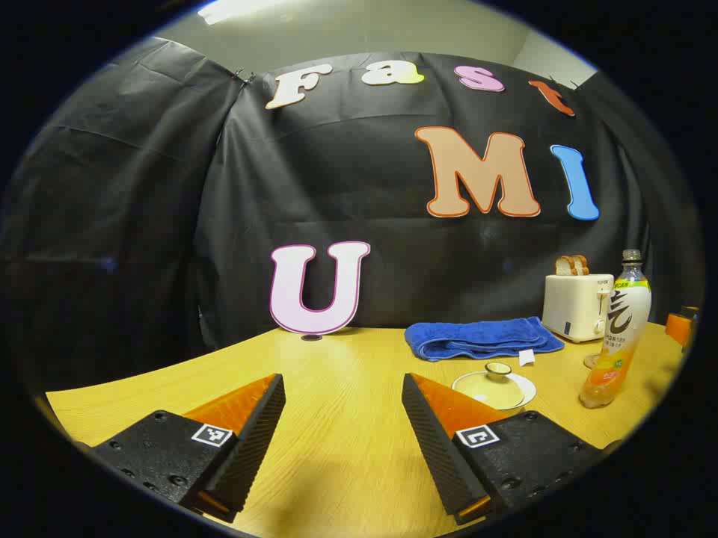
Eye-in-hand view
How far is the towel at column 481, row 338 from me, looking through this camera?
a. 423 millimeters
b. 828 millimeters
a
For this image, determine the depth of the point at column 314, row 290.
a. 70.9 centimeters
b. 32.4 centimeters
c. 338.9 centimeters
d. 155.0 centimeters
a
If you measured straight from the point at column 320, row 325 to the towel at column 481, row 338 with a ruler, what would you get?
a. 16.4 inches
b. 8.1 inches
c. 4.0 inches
a
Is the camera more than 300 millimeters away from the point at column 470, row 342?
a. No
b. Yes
b
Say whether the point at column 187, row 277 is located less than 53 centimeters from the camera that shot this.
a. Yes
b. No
b
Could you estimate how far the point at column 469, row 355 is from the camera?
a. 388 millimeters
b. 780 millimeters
a
